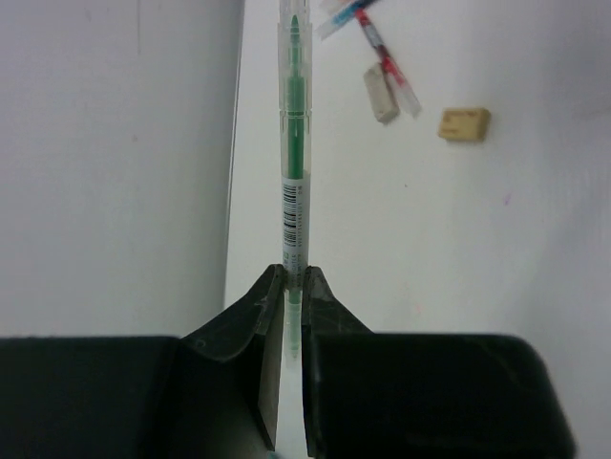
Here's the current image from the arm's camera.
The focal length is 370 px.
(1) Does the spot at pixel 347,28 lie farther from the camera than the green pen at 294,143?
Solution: Yes.
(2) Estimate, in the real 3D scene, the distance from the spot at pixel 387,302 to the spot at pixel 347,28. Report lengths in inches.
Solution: Approximately 11.4 in.
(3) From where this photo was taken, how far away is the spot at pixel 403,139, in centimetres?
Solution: Approximately 32.9 cm.
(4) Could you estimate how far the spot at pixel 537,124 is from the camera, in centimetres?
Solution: Approximately 24.1 cm.
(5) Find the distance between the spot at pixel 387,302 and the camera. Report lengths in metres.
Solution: Approximately 0.332 m.
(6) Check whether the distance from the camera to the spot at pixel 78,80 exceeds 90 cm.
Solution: No.
